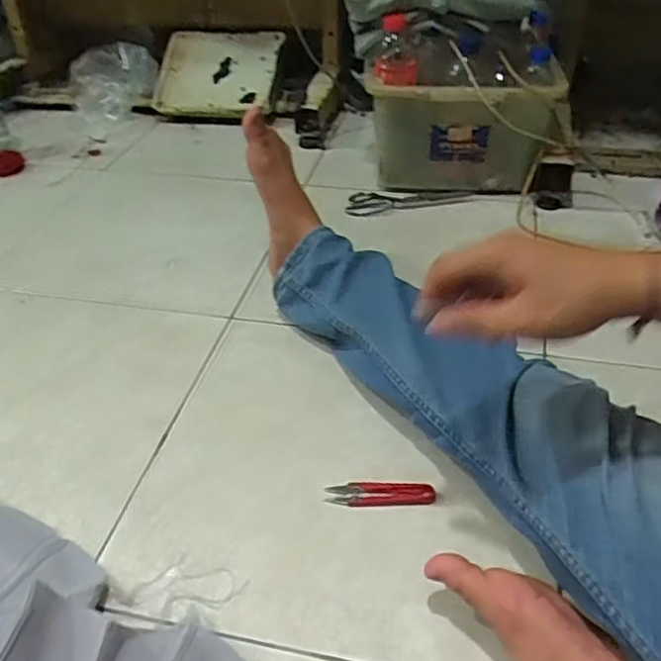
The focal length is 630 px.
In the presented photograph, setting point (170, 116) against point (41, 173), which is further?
point (170, 116)

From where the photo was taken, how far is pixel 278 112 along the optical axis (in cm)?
137.9

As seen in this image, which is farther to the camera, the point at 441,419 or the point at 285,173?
the point at 285,173

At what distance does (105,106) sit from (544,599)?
1411mm

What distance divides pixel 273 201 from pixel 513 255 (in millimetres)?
455

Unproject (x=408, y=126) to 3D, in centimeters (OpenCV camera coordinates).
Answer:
(12.3, -32.5, 100.4)

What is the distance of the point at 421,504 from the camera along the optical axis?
0.60m

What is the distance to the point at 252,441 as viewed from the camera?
671mm

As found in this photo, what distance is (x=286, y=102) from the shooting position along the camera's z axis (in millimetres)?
1362

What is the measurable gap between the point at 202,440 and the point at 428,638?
11.78 inches

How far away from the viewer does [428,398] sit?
24.38 inches

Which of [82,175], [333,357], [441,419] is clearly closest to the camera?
[441,419]

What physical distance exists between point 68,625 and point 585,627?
1.265 ft

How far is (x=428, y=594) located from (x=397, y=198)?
0.71 m

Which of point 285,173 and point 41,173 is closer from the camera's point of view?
point 285,173

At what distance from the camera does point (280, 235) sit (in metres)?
0.83

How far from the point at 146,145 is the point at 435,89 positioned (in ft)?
2.09

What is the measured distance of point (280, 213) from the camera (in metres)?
0.82

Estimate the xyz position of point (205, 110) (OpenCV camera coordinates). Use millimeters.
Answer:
(-270, -475, 1362)

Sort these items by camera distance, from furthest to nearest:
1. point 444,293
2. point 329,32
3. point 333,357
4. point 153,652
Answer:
point 329,32 → point 333,357 → point 153,652 → point 444,293

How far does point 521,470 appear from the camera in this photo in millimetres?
519

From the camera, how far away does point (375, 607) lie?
0.53 meters

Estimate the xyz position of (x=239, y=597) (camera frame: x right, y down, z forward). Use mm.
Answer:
(-76, 225, 532)
